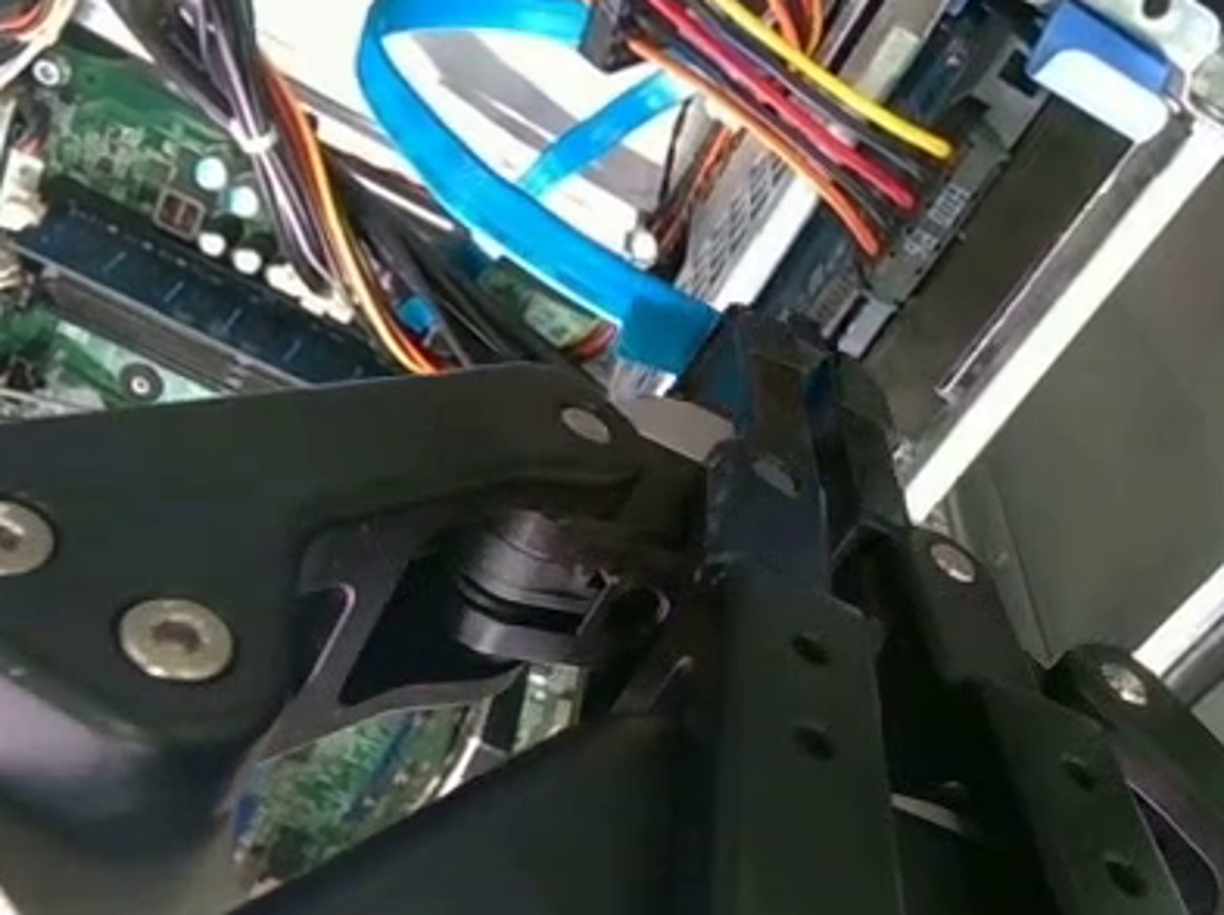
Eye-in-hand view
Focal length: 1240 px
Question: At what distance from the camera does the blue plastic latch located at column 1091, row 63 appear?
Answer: 14.1 centimeters

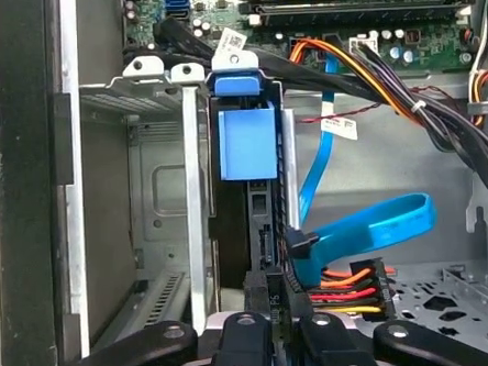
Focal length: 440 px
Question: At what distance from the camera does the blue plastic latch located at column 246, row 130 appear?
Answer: 16.2 centimeters

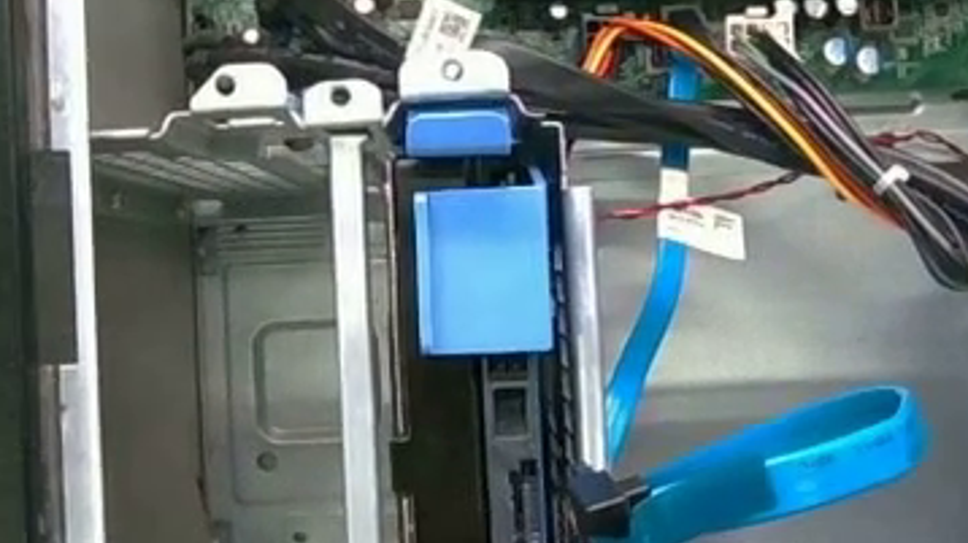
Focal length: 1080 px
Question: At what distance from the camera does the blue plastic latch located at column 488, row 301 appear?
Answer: 16.8 centimeters

